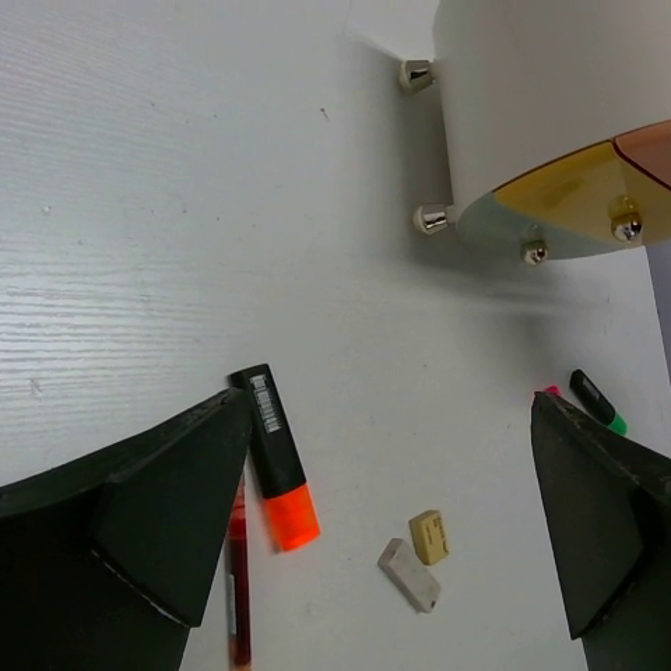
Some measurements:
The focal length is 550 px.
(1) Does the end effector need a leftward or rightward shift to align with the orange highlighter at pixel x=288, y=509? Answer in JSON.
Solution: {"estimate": "left"}
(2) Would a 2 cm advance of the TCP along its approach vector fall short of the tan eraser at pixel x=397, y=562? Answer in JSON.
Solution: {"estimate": true}
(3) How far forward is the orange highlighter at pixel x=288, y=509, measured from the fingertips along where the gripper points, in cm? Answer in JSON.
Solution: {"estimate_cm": 3.9}
